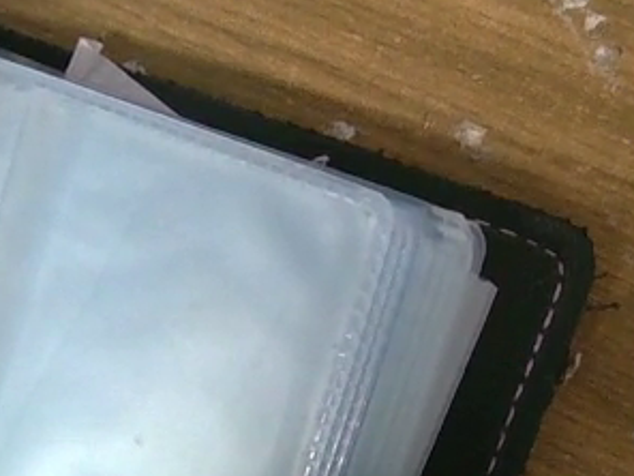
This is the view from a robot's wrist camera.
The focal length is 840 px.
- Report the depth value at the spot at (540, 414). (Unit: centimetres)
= 9.2
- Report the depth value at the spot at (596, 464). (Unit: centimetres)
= 9.2
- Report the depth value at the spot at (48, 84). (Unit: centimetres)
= 10.0
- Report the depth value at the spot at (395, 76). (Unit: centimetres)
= 10.0
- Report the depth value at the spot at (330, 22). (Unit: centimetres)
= 10.2
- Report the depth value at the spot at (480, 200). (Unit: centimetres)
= 9.6
